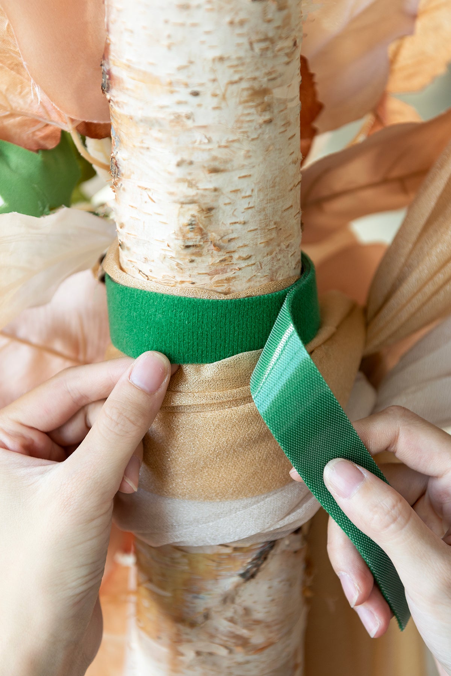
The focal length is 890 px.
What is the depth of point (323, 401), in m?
0.318
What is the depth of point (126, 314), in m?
0.342
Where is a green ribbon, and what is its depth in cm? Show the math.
Position in the image: (270, 381)
Edges: (108, 276), (408, 616)
Size in the image = √((408 − 108)² + (616 − 276)²) = 453 px
Physical size ≈ 17.0 cm
Distance from the camera = focal length × physical size / size in the image = 890 × 17.0 / 453 = 33.4 cm
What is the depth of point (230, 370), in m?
0.337
